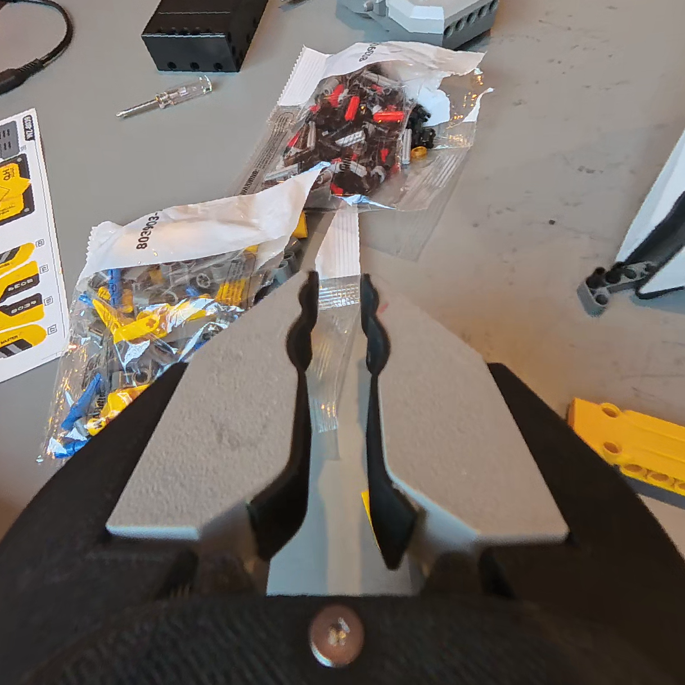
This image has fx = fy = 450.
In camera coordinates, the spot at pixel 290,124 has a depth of 25.0 cm.
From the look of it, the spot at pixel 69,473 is 7.3 cm from the camera.
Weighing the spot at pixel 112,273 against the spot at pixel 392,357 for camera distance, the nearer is the spot at pixel 392,357.
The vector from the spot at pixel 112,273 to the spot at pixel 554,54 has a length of 26.8 cm.
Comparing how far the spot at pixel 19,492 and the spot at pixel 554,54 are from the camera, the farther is the spot at pixel 554,54.
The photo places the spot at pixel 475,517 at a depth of 6.7 cm.
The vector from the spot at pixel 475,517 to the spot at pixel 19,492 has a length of 19.8 cm.
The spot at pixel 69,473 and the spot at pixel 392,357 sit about 6.1 cm from each other.
